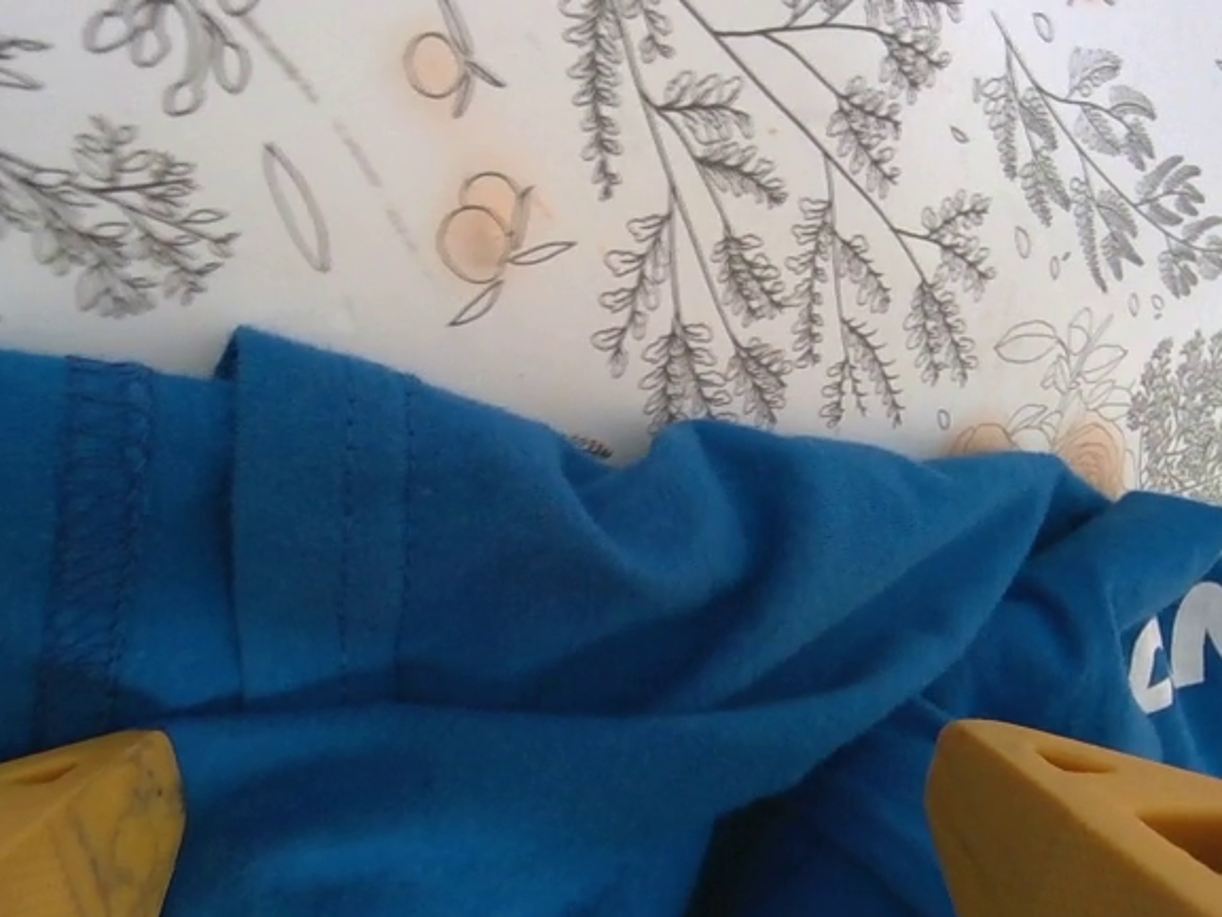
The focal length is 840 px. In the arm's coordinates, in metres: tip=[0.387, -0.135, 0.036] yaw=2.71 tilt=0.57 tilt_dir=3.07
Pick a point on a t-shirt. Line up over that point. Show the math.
T-shirt: pixel (608, 649)
Where the gripper would land: (539, 755)
Offset right in the image ~ 0.011 m
Offset up in the image ~ 0.009 m
Image right, in the arm's axes = (cos(yaw), sin(yaw)) = (cos(2.71), sin(2.71)) = (-0.908, 0.418)
Image up, in the arm's axes = (-sin(yaw), cos(yaw)) = (-0.418, -0.908)
Move = offset right * image right + offset up * image up = 0.011 * (-0.908, 0.418) + 0.009 * (-0.418, -0.908) = (-0.014, -0.004) m
Target = tip + move = (0.387, -0.135) + (-0.014, -0.004) = (0.373, -0.139) m
Length of the move = sqrt((-0.014)**2 + (-0.004)**2) = 0.015 m
Lined up to begin with (within 0.02 m)? 0.015 < 0.02, so yes
